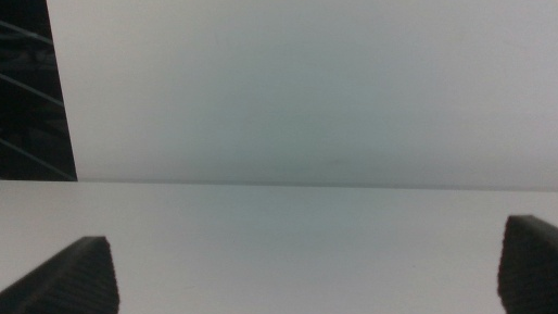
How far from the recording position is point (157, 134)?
64.4 centimetres

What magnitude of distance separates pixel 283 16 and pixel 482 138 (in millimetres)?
299

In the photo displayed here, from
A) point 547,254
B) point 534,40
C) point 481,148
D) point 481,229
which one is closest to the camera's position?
point 547,254

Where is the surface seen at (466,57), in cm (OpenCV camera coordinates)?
(22.7, -12.1, 58.9)

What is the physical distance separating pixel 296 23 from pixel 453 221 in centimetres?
29.0

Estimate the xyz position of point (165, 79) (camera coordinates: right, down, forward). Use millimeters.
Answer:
(-141, -96, 613)

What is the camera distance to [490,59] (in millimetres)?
590

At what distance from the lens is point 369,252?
0.491m

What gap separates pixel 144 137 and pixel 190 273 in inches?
9.75

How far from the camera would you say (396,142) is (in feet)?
2.096

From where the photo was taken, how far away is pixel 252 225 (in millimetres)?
536

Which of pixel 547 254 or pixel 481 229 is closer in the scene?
pixel 547 254

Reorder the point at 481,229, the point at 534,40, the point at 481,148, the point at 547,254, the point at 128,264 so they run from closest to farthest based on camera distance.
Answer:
the point at 547,254, the point at 128,264, the point at 481,229, the point at 534,40, the point at 481,148

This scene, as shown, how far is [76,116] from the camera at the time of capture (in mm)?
638

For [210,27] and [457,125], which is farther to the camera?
[457,125]

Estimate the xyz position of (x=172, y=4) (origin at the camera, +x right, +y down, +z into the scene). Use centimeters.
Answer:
(-12.4, -17.7, 57.3)

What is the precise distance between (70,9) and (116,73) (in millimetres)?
88

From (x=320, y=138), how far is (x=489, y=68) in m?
0.223

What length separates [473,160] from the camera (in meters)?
0.644

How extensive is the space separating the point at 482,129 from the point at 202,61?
0.366 metres

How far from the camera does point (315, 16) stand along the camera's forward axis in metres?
0.575

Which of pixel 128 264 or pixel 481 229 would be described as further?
pixel 481 229

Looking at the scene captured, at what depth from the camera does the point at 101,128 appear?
644 mm
